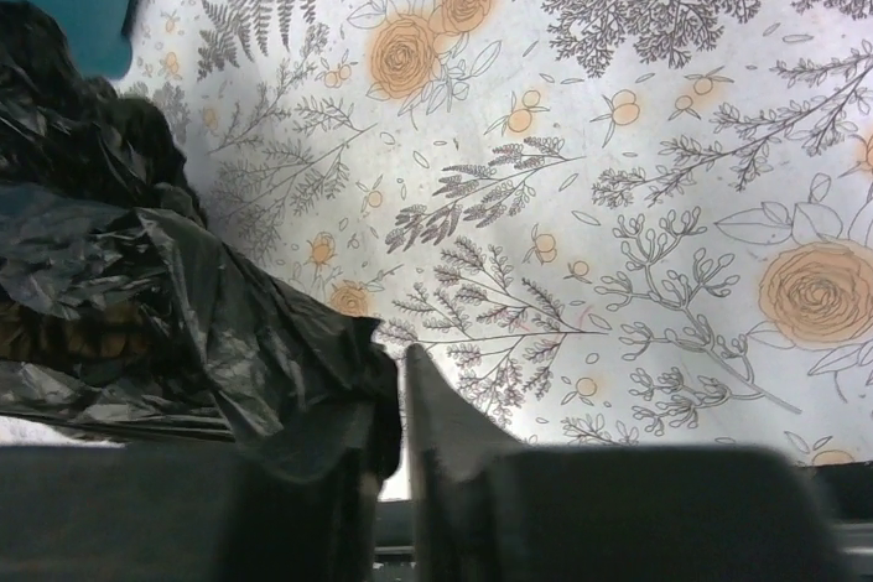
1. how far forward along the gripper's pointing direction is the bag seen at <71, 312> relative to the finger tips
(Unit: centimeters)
Something like 3 cm.
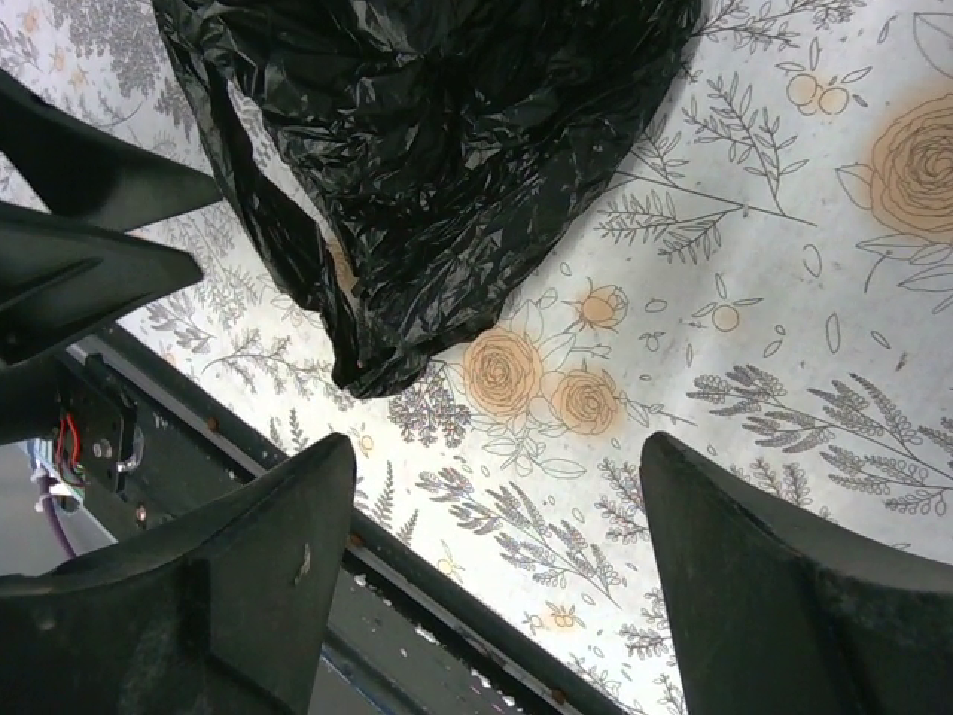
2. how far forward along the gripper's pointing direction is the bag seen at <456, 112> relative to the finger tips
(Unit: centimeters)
Something like 15 cm.
